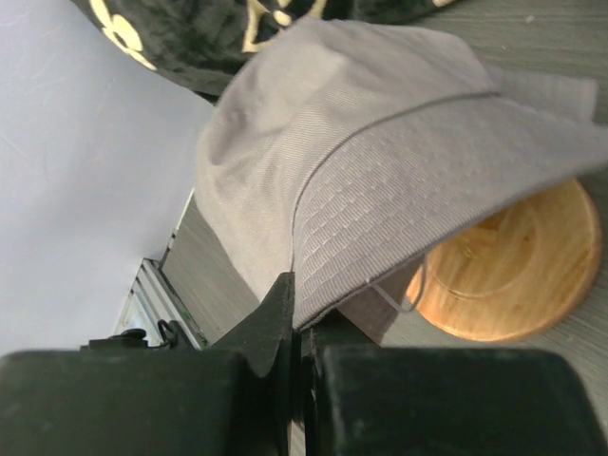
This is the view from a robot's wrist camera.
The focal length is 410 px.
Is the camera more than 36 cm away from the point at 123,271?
Yes
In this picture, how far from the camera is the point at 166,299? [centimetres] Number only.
72.2
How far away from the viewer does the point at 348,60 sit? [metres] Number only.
0.155
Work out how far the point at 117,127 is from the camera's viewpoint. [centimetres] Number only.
72.4
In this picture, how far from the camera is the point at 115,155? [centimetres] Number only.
73.9
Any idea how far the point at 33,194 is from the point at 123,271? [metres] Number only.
0.222
